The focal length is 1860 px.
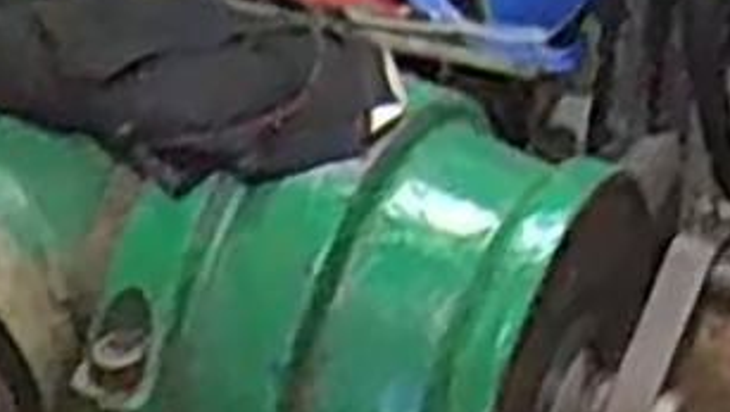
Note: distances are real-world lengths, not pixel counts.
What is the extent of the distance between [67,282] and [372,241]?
0.11m

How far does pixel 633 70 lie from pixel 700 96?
0.09m

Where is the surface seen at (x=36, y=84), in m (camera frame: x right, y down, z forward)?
(-0.124, -0.046, 0.705)

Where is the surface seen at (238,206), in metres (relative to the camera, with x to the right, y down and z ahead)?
(-0.044, 0.000, 0.660)

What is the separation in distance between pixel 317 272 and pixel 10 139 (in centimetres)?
14.0

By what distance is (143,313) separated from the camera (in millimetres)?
648

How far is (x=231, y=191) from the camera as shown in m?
0.66

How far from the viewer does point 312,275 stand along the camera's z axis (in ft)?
2.10

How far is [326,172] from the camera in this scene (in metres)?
0.67

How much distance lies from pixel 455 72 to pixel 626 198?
84.8cm

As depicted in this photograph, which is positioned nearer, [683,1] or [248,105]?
[248,105]

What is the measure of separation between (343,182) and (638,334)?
5.44 inches

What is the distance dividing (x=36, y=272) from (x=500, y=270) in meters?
0.17

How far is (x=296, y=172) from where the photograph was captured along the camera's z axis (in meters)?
0.67

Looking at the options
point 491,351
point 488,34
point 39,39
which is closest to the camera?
point 491,351

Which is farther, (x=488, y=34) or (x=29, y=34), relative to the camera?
(x=488, y=34)

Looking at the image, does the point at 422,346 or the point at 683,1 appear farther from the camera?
the point at 683,1

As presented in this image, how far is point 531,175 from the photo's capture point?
685 millimetres

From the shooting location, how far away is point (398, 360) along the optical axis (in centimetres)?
65.0

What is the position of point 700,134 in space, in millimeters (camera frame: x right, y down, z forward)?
(365, -78, 2023)

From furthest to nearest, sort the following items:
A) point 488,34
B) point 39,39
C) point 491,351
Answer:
1. point 488,34
2. point 39,39
3. point 491,351

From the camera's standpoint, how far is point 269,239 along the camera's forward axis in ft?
2.13

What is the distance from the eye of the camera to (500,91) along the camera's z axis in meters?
1.57
